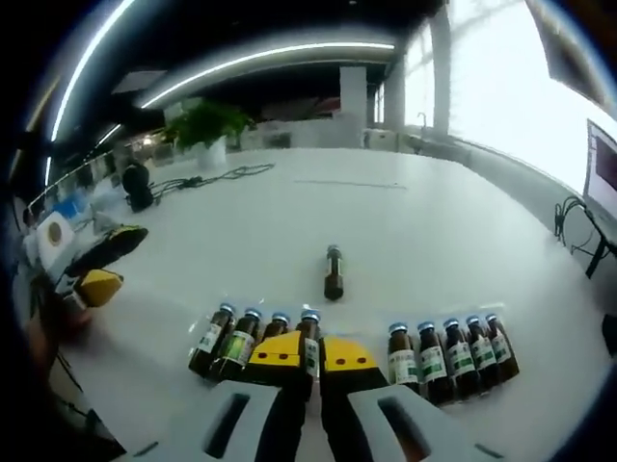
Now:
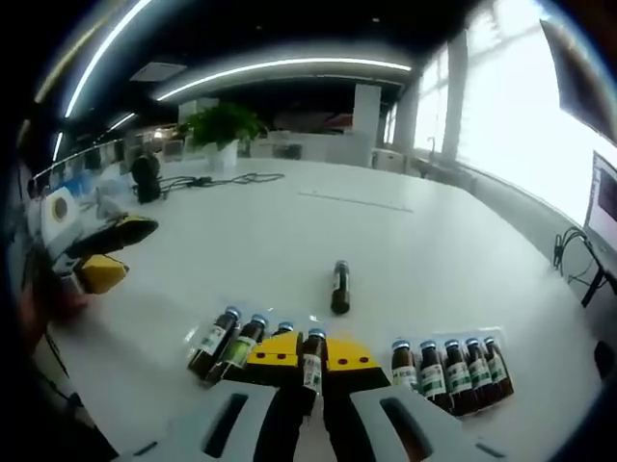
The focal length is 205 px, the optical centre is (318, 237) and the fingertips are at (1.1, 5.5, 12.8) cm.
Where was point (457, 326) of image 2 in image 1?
[456, 304]
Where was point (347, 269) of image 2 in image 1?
[339, 254]
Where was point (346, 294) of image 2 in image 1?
[339, 279]
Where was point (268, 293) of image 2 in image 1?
[261, 284]
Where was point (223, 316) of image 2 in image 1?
[218, 313]
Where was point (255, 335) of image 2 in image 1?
[250, 329]
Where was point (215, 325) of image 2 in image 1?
[211, 323]
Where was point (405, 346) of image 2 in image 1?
[402, 329]
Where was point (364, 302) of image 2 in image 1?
[359, 285]
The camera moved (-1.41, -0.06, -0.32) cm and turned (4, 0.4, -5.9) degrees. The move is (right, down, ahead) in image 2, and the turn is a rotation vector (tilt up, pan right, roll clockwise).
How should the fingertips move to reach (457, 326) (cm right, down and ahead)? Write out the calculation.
Same point in image 1: (456, 304)
Lens distortion: too large to triangulate
Estimated depth: about 16.6 cm
Right of the camera: about 14.8 cm
Down from the camera: about 9.5 cm
From the fingertips = (right, down, depth) - fingertips = (14.8, 9.5, 16.6) - (1.1, 5.5, 12.8) = (13.7, 4.0, 3.8) cm
Would the fingertips close on that exact spot? no
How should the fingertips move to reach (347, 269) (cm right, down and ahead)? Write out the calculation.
Same point in image 1: (339, 254)
Lens distortion: small
With the camera's turn undone = (339, 254) rotated by (-4, -0.4, 5.9) degrees = (335, 270)
Disparity in x = 335 - 347 = -12 px
Pixels from centre = 335 - 318 = 17 px
Depth = (focal length * move right - pixels from centre * move ahead) / disparity = (205 * (-1.41) - 17 * (-0.32)) / (-12) = (-289.05 - (-5.44)) / (-12) = -283.61 / (-12) = 23.6 cm
Right of the camera = (x - centre x) * depth / focal length = (347 - 318) * 23.6 / 205 = 3.3 cm
Down from the camera = (y - centre y) * depth / focal length = (269 - 237) * 23.6 / 205 = 3.7 cm
From the fingertips = (right, down, depth) - fingertips = (3.3, 3.7, 23.6) - (1.1, 5.5, 12.8) = (2.2, -1.8, 10.8) cm
Would the fingertips close on that exact spot? no
